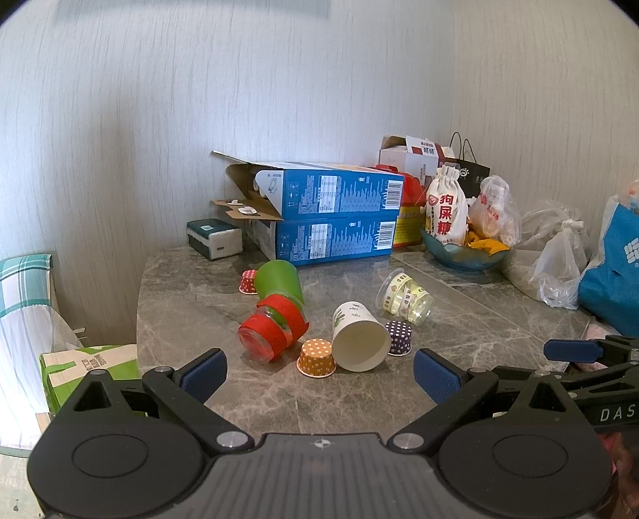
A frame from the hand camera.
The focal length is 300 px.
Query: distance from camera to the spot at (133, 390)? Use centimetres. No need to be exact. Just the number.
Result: 8
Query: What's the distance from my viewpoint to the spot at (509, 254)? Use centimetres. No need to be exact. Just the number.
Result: 63
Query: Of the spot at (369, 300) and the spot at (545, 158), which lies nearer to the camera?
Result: spot at (369, 300)
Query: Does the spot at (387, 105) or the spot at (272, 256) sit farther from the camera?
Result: spot at (387, 105)
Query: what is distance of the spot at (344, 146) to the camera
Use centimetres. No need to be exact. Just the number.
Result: 86
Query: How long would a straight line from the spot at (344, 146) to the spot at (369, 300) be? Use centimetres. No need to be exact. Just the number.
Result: 57
